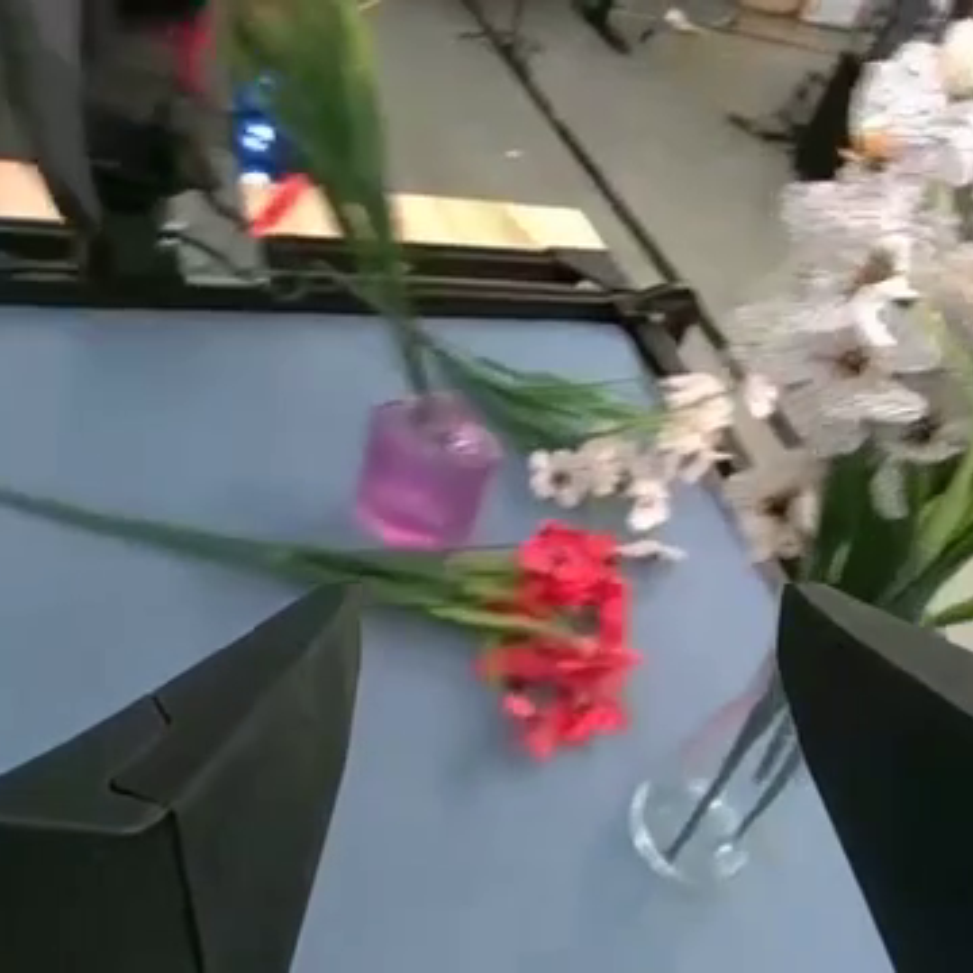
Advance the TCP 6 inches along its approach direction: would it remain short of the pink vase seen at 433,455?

Yes.

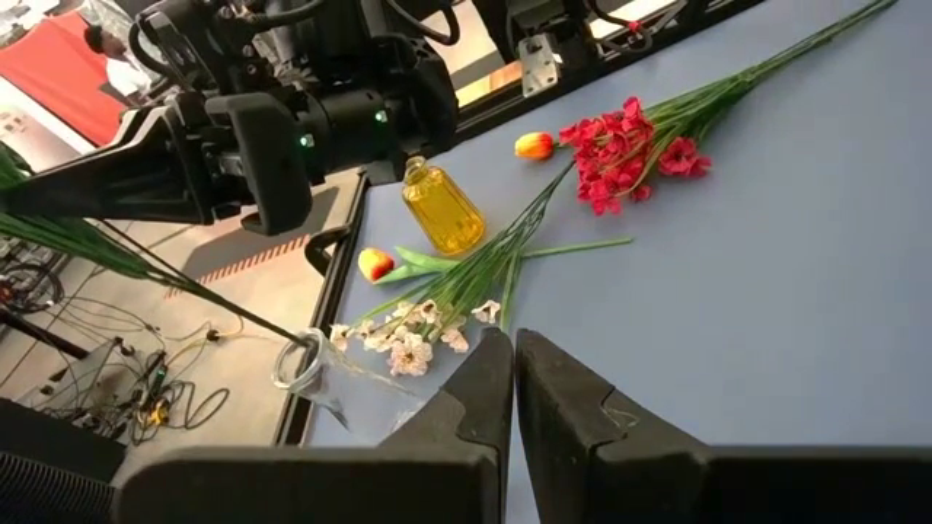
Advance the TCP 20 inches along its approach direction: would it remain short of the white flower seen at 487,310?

No.

